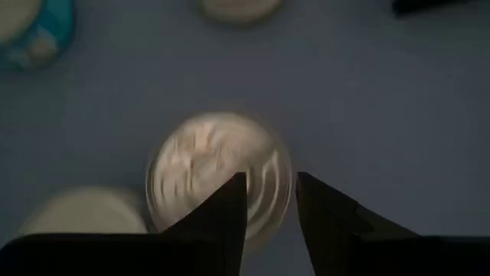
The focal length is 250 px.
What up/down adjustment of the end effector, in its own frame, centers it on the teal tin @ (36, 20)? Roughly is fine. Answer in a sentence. On the wrist cam picture, the teal tin is away from where the fingers aim, vertically, by 3 inches up.
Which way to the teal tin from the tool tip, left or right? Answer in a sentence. Measured against the claw, the teal tin lies left.
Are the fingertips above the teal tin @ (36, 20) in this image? No.
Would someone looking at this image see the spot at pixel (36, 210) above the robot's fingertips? No.
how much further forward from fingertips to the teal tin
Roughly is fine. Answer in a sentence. The approach depth from the fingertips to the teal tin is about 4 inches.
